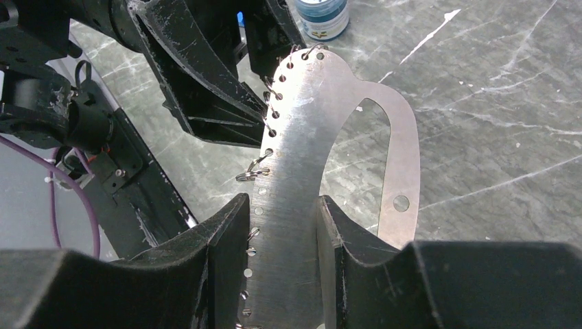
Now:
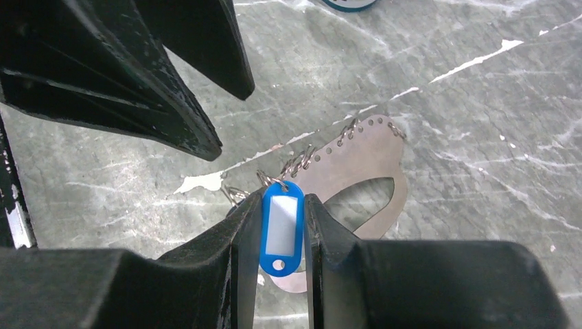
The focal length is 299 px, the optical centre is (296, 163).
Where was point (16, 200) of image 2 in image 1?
[188, 214]
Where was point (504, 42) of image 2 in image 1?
[446, 15]
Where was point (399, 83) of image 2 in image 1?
[378, 73]
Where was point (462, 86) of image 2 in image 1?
[423, 58]
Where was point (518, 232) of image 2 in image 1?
[489, 142]
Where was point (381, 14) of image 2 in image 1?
[353, 32]
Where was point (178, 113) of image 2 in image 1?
moved
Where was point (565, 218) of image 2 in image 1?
[523, 121]
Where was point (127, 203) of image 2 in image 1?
hidden
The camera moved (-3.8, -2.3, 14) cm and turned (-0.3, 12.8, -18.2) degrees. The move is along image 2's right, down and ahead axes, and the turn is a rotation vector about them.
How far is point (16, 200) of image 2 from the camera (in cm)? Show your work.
In image 1: (188, 214)
Lens distortion: small
Without the rotation = (188, 214) rotated by (0.3, -12.8, 18.2) degrees = (93, 166)
Disparity in x = 93 - 16 = 77 px
Pixels from centre = 93 - 296 = -203 px
Depth = (focal length * move right - pixels from centre * move ahead) / disparity = (299 * (-3.8) - (-203) * 14) / 77 = (-1136.2 - (-2842)) / 77 = 1705.8 / 77 = 22.2 cm
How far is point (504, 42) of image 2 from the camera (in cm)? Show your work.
In image 1: (446, 15)
Lens distortion: small
Without the rotation = (446, 15) rotated by (0.3, -12.8, 18.2) degrees = (405, 66)
Disparity in x = 405 - 504 = -99 px
Pixels from centre = 405 - 296 = 109 px
Depth = (focal length * move right - pixels from centre * move ahead) / disparity = (299 * (-3.8) - 109 * 14) / (-99) = (-1136.2 - 1526) / (-99) = -2662.2 / (-99) = 26.9 cm
